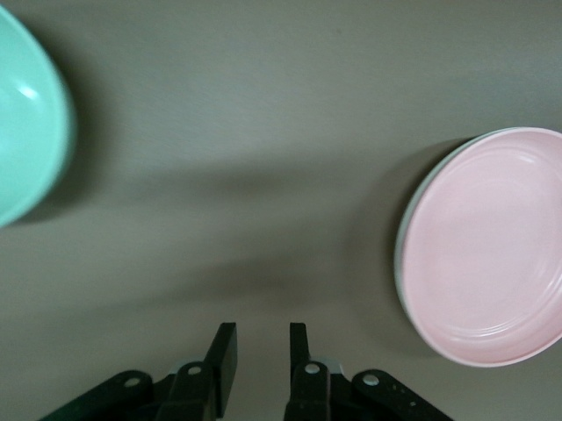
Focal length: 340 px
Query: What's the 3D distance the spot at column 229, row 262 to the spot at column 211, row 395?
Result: roughly 6.2 in
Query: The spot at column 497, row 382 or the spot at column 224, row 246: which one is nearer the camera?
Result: the spot at column 224, row 246
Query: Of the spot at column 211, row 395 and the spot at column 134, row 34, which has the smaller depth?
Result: the spot at column 211, row 395
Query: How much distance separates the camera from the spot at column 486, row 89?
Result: roughly 10.7 in
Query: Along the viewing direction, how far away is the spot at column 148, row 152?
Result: roughly 9.6 in
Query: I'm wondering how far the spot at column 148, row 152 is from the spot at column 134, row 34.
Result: roughly 3.1 in
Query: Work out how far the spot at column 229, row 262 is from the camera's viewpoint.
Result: roughly 10.6 in
